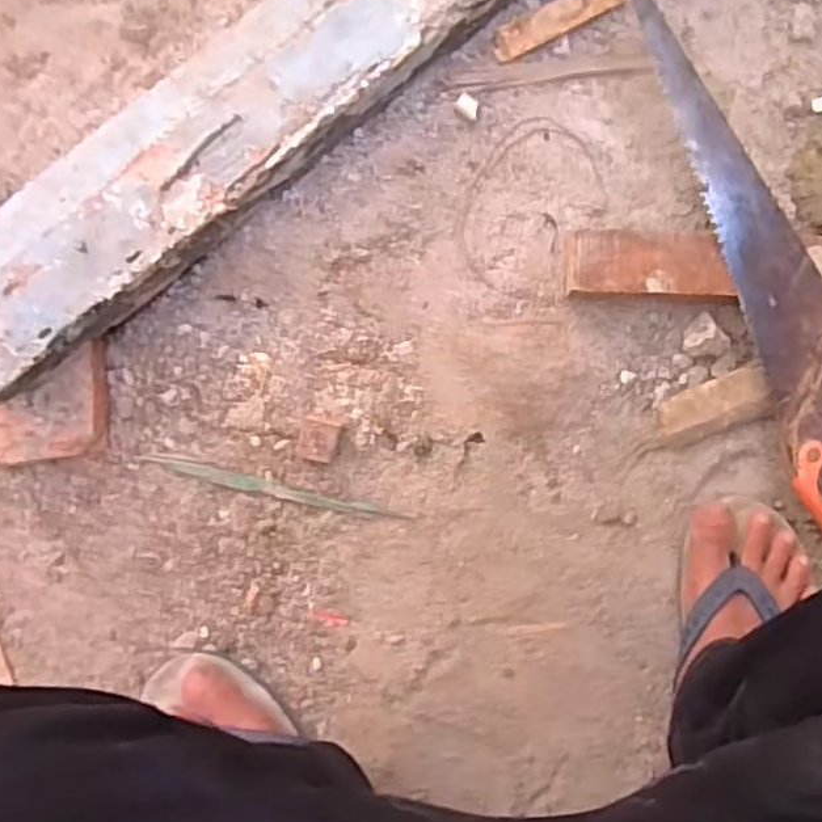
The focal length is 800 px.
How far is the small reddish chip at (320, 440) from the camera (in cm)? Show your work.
Opposite edges: (325, 416), (313, 463)
True size ≈ 3.8 cm
Size in the image = sqrt((325 - 313)^2 + (463 - 416)^2) = 49 px
Distance = focal length * true size / size in the image = 800 * 3.8 / 49 = 62.0 cm
